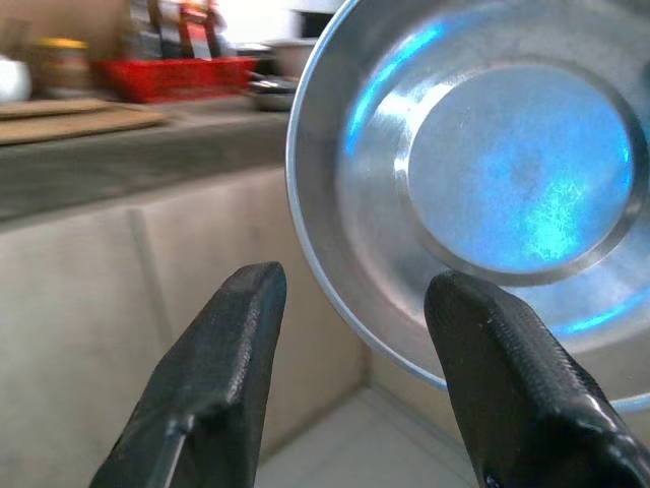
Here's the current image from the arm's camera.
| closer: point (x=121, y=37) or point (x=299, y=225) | Point (x=299, y=225) |
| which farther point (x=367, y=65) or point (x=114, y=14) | Point (x=114, y=14) |
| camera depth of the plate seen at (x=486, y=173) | 16.1 cm |
